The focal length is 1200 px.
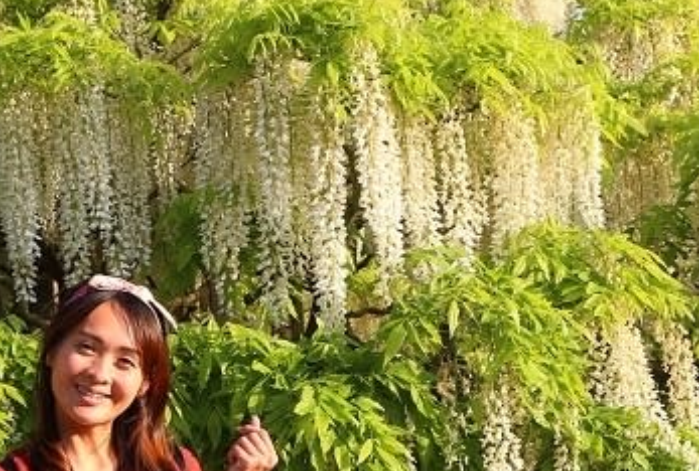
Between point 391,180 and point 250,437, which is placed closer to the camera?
point 250,437

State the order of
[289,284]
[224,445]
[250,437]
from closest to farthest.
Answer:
[250,437] → [224,445] → [289,284]

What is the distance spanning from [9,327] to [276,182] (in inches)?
49.0

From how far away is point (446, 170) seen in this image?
5.44 metres

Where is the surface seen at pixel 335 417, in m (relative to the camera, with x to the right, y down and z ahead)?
(-0.05, 0.63, 4.15)

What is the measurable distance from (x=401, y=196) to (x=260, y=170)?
0.66m

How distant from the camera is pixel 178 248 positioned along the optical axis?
17.8 ft

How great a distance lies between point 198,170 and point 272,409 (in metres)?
1.43

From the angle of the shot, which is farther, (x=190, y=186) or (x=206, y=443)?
(x=190, y=186)

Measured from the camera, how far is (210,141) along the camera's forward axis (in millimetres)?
5159

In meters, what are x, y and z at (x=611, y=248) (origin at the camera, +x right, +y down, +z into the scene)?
(1.06, 0.06, 4.96)

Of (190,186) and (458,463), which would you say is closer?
(458,463)

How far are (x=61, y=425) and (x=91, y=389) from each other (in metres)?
0.10

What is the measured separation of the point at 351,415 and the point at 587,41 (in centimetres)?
473

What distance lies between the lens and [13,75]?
5.09 metres

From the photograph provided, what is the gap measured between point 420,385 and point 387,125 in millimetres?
1166

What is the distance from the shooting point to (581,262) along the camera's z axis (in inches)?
199

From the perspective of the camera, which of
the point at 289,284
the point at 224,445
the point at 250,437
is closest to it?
the point at 250,437

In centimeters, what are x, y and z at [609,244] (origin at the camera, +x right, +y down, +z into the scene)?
(105, 4, 496)

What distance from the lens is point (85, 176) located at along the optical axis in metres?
5.23

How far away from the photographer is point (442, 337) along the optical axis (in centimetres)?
466

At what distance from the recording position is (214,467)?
14.8ft

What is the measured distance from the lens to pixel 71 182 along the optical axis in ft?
17.3
